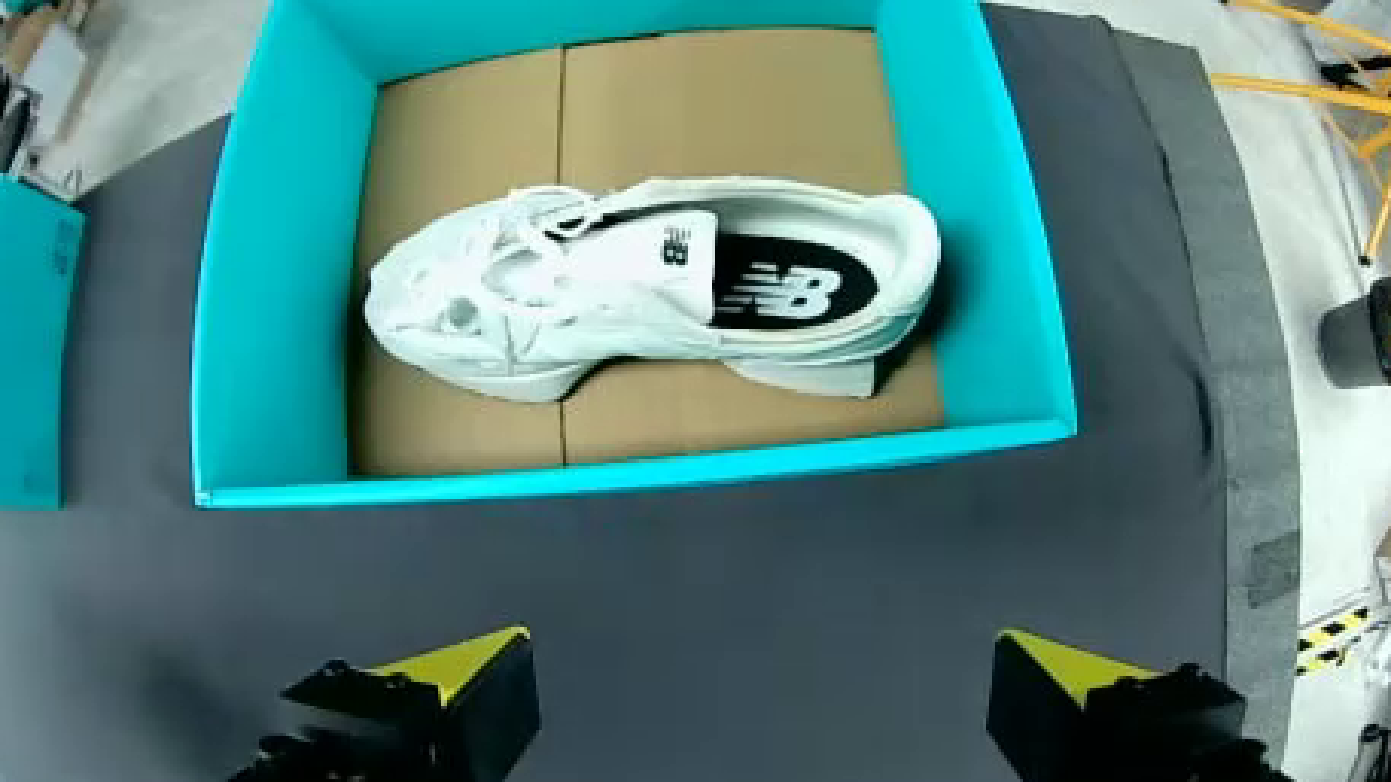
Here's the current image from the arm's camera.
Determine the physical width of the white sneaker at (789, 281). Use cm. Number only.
7.6
